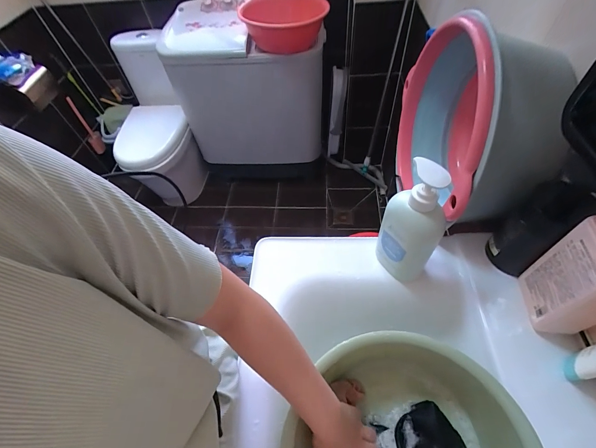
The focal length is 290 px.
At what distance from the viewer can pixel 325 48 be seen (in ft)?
4.533

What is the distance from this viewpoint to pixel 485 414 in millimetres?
441

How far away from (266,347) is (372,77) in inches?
59.86

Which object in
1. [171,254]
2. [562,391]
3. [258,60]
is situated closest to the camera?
[171,254]

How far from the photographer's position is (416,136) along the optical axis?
737 millimetres

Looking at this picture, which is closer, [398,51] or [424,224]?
[424,224]

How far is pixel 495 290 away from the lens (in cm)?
47.4

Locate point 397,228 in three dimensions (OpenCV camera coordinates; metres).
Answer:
(0.149, 0.007, 0.438)

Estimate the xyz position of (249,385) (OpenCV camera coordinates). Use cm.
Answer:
(-7.1, 23.7, 42.9)

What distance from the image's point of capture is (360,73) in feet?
4.863

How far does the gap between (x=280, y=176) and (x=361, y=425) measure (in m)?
1.561

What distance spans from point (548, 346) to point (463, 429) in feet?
0.577

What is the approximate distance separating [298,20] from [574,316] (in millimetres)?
1235

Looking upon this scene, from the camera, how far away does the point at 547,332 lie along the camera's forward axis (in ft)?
1.400

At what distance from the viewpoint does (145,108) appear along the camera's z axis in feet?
5.872

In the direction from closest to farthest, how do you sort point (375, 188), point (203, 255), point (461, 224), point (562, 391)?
point (203, 255)
point (562, 391)
point (461, 224)
point (375, 188)

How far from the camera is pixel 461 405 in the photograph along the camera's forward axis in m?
0.458

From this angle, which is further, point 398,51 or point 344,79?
point 344,79

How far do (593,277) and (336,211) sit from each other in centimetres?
140.5

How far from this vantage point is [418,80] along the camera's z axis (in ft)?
2.198

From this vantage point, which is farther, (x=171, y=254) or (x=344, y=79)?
(x=344, y=79)

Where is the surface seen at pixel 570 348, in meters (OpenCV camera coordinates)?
(0.384, 0.175, 0.413)

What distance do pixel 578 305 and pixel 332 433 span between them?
0.339m
